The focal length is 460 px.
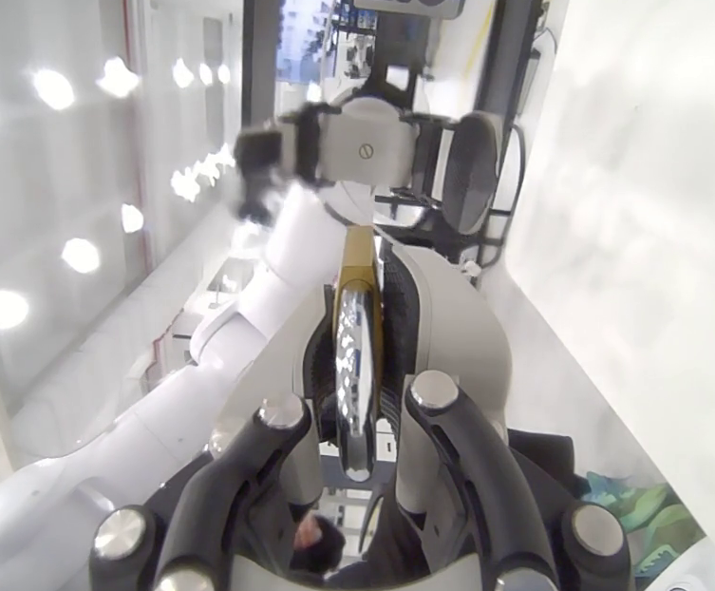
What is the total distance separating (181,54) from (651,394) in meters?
5.696

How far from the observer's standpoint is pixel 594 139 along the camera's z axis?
35.1 cm

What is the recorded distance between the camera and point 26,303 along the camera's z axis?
3.988 meters

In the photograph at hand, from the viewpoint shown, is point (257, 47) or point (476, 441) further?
point (257, 47)

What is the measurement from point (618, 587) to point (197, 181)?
19.829 ft

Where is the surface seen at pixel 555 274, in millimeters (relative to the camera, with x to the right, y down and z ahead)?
(176, -18, 402)

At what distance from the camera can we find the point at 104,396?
4.474 m

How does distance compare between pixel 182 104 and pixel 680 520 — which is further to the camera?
pixel 182 104

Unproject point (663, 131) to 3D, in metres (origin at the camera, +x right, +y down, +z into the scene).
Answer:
(0.188, -0.101, 0.271)

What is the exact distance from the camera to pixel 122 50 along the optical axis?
14.824 feet

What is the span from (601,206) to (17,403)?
499.0 cm

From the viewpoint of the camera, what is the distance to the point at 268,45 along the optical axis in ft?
3.690

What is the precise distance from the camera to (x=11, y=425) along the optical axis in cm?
387.8

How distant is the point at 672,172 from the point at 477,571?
11.10 inches

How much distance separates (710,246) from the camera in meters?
0.228

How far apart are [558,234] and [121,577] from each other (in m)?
0.409

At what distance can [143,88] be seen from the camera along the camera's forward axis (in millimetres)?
4626

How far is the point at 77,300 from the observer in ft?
14.915

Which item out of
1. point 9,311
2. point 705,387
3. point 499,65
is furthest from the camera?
point 9,311

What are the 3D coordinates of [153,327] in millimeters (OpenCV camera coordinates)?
(-2240, 357, 5012)

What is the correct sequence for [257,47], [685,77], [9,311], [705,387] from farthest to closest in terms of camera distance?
[9,311] → [257,47] → [685,77] → [705,387]
